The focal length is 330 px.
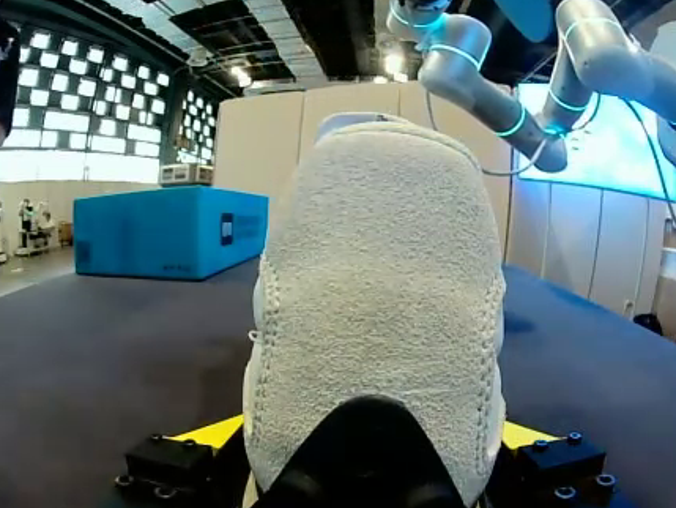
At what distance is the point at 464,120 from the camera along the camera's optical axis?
205.2 centimetres

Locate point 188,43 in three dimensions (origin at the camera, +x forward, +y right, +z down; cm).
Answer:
(462.0, -270.2, -378.8)

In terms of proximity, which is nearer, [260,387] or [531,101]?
[260,387]

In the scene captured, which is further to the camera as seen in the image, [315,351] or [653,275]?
[653,275]

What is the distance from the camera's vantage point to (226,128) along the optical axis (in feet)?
8.921

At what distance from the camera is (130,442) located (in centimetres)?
12.0

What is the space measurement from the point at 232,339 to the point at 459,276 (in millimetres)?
228

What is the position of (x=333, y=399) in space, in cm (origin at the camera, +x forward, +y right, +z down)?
(7.5, -0.2, 3.5)

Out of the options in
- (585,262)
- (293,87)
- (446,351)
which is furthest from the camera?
(293,87)

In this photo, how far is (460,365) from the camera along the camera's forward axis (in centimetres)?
7.6

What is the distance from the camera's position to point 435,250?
3.36 inches

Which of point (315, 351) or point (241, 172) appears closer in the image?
point (315, 351)

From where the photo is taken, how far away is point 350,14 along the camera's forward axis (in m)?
4.350

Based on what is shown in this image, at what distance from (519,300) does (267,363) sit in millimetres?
458

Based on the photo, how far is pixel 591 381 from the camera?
18.8cm

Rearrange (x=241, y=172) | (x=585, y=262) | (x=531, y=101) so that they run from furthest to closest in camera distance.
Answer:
1. (x=241, y=172)
2. (x=585, y=262)
3. (x=531, y=101)

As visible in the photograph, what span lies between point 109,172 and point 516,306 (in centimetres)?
645.1

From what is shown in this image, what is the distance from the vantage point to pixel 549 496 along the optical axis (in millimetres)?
51

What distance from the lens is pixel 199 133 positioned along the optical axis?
6.252m

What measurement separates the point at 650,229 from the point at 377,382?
7.419ft

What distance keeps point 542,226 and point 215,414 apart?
232.8 cm

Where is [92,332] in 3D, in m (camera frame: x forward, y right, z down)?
(0.249, -0.237, 0.065)

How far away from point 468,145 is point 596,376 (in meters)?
2.155
